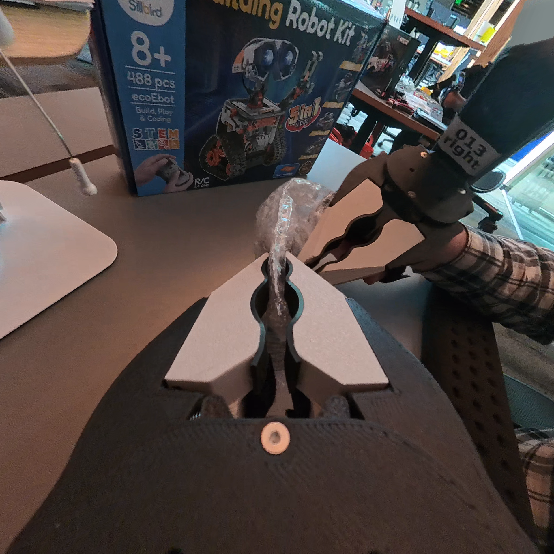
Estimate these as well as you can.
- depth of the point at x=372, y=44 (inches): 12
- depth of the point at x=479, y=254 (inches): 11
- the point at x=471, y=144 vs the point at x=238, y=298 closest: point at x=238, y=298
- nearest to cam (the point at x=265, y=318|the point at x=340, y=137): point at x=265, y=318
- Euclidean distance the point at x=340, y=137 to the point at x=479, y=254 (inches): 74
